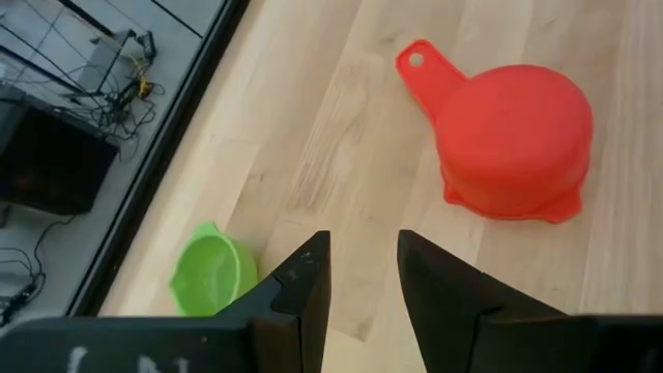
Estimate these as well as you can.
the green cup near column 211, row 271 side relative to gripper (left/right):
left
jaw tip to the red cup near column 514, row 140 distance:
9.1 cm
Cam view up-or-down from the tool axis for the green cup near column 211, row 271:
down
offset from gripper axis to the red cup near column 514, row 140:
right by 7.0 cm / up by 2.5 cm
